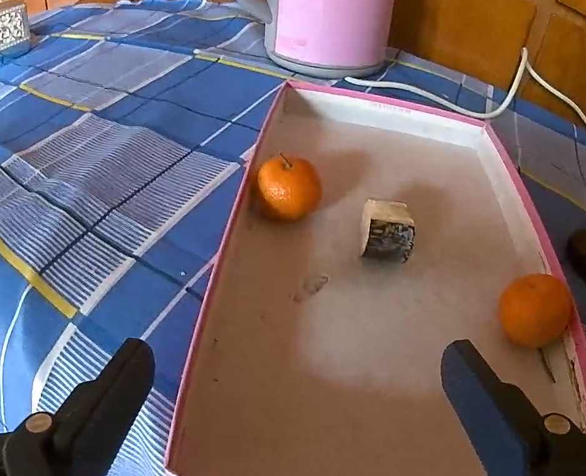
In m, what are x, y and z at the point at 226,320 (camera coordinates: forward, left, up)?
(0.177, 0.031, -0.039)

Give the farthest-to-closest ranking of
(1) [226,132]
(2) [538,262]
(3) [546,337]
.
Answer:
(1) [226,132] > (2) [538,262] > (3) [546,337]

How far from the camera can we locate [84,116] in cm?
30.7

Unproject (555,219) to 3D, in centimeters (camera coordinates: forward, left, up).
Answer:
(27.5, -22.5, 1.5)

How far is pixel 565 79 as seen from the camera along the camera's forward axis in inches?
16.04

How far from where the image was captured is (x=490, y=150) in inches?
11.20

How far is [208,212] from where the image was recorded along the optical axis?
228 mm

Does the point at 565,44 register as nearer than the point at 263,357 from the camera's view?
No

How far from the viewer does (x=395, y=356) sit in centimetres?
17.3

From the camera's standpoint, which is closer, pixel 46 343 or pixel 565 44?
pixel 46 343

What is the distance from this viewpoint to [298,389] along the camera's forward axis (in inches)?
6.22

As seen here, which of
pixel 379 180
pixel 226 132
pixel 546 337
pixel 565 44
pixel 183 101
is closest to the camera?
pixel 546 337

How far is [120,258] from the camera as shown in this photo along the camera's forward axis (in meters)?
0.196

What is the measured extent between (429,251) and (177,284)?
14.5cm

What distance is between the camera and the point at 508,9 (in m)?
0.393

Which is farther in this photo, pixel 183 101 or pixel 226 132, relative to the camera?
pixel 183 101

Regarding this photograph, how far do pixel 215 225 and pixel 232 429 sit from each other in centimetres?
11.8

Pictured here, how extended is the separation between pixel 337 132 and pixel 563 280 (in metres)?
0.203

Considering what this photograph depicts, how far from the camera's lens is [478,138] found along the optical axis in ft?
0.993

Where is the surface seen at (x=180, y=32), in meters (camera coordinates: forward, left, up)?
(0.481, 0.163, 0.295)

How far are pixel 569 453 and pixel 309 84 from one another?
0.308 metres

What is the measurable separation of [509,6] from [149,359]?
56.1 centimetres

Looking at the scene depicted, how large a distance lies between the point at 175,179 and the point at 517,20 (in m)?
0.486
